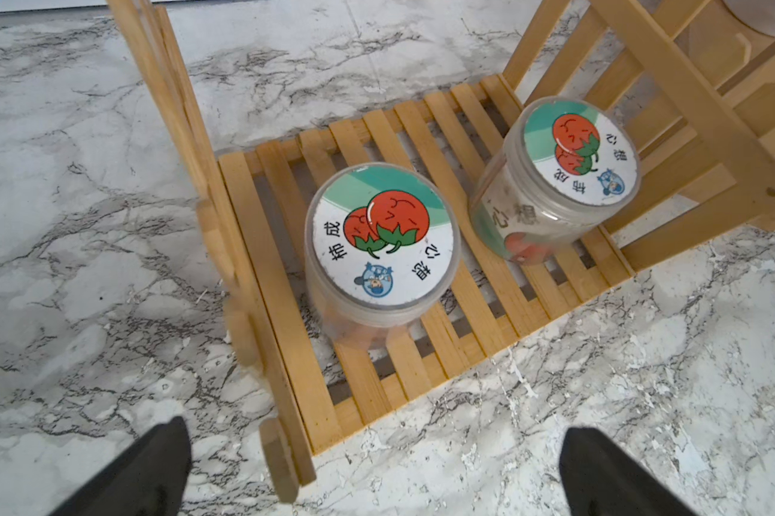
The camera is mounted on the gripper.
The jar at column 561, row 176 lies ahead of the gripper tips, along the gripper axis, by 6.4in.
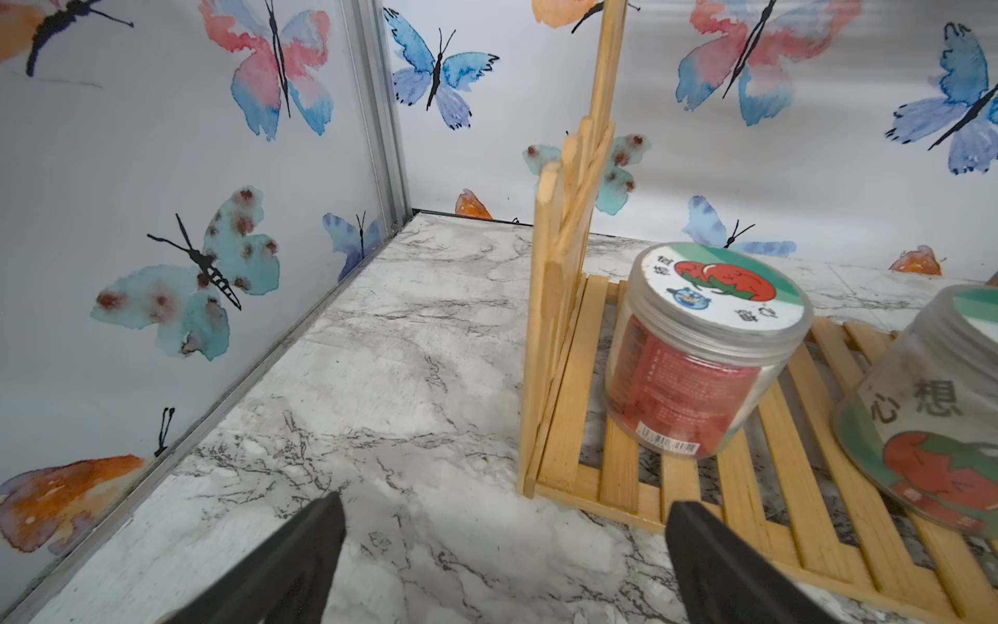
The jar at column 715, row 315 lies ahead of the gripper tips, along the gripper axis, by 3.0in.
